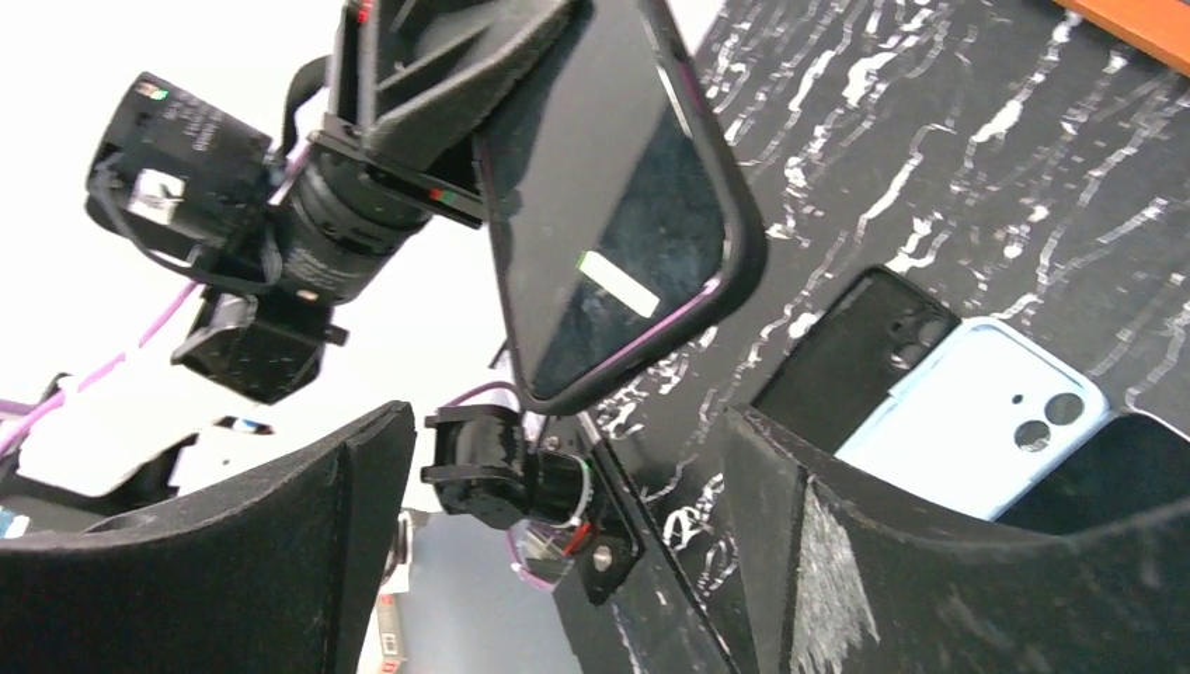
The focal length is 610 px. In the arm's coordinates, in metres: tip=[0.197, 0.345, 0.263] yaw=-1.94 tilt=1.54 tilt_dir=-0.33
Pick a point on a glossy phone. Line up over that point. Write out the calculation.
Glossy phone: at (1121, 478)
Spot straight below the gripper: (564, 415)
Gap right in the image ≈ 0.055 m
Gap up in the image ≈ 0.025 m (measured parallel to the ground, though from here the point appears below the landing spot)
Image right, in the arm's axes = (cos(yaw), sin(yaw)) = (cos(-1.94), sin(-1.94)) = (-0.361, -0.933)
Image up, in the arm's axes = (-sin(yaw), cos(yaw)) = (0.933, -0.361)
Move = gap right × image right + gap up × image up = 0.055 × (-0.361, -0.933) + 0.025 × (0.933, -0.361) = (0.003, -0.060) m
Goal = tip + move = (0.197, 0.345) + (0.003, -0.060) = (0.200, 0.285) m
Length of the move = √(0.003² + (-0.060)²) = 0.060 m
Lined up to begin with (within 0.02 m)? 0.060 ≥ 0.02, so no
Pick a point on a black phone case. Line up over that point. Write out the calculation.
Black phone case: at (886, 322)
Spot straight below the gripper: (564, 415)
Gap right in the image ≈ -0.010 m (measured parallel to the ground, though from here the point appears right of the landing spot)
Gap up in the image ≈ 0.148 m
Image right, in the arm's axes = (cos(yaw), sin(yaw)) = (cos(-1.94), sin(-1.94)) = (-0.361, -0.933)
Image up, in the arm's axes = (-sin(yaw), cos(yaw)) = (0.933, -0.361)
Move = gap right × image right + gap up × image up = -0.010 × (-0.361, -0.933) + 0.148 × (0.933, -0.361) = (0.142, -0.044) m
Goal = tip + move = (0.197, 0.345) + (0.142, -0.044) = (0.339, 0.301) m
Length of the move = √(0.142² + (-0.044)²) = 0.149 m
Lined up to begin with (within 0.02 m)? 0.149 ≥ 0.02, so no
